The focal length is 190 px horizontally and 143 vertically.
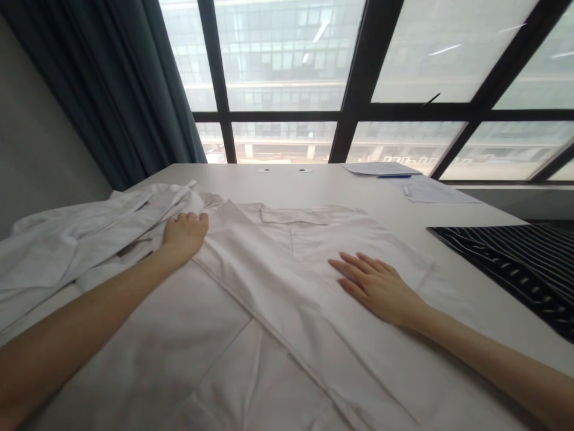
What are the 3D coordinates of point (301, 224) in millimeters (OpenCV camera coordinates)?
(34, 31, 488)

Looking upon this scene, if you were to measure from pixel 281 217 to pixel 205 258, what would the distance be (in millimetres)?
237

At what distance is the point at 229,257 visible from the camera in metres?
0.346

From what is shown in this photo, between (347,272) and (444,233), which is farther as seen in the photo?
(444,233)

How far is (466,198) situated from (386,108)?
0.994m

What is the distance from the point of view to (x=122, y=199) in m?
0.454

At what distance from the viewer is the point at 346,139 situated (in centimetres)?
130.3

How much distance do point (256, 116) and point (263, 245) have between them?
127.2 cm

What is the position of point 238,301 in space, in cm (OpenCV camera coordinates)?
(-7.5, 17.5, 27.9)

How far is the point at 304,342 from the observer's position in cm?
23.1

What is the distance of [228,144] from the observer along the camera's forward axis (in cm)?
130.7

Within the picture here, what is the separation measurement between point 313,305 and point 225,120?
4.550 ft

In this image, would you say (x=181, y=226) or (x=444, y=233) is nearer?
(x=181, y=226)

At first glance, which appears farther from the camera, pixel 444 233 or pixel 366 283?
pixel 444 233

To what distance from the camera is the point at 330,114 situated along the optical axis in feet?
4.122

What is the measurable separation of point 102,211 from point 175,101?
3.224 feet

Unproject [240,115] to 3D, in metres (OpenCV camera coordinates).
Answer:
(-0.307, -0.864, 1.190)

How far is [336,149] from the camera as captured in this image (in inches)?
52.92

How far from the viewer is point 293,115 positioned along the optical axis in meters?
1.260

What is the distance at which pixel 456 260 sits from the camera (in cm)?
39.9

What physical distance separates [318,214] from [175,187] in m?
0.447
